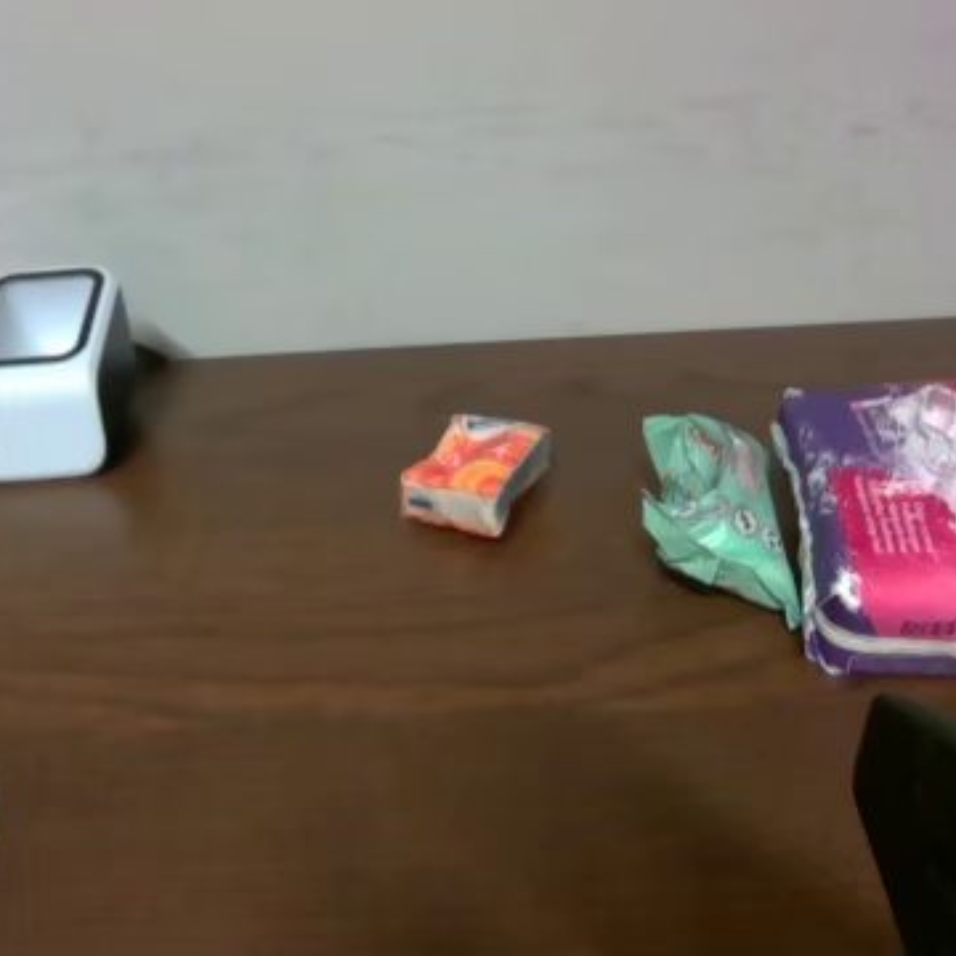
Question: How far ahead of the fingertips, along the approach axis, is the small orange packet located at [460, 487]?
Answer: 29.0 centimeters.

Question: How far is it from the fingertips to the green packet located at [710, 519]?
Answer: 28.9 centimeters.

Question: For the next grasp on the small orange packet located at [460, 487], shift left or shift right?
Answer: Right.

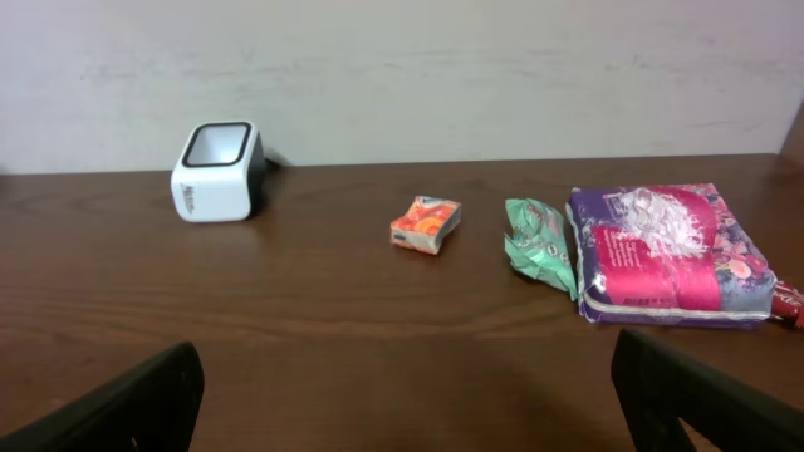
Question: How far ahead of the fingertips, along the approach axis, is the small orange packet located at [431, 219]?
Answer: 30.7 centimeters.

Question: How far is it from the fingertips to the green packet located at [537, 244]?
Answer: 29.1 centimeters.

Question: For the next grasp on the small orange packet located at [431, 219], shift left or shift right?
Answer: Right.

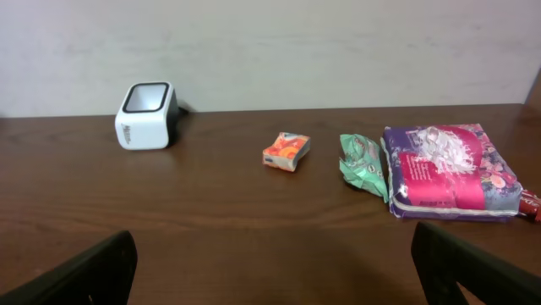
Question: How far ahead of the fingertips, along the approach axis, is the small orange packet located at [290, 147]?
Answer: 30.7 centimeters.

Question: How far is it from the fingertips to the green packet located at [361, 164]?
Answer: 29.1 centimeters.

Question: For the next grasp on the small orange packet located at [290, 147], shift left or shift right?
Answer: Right.

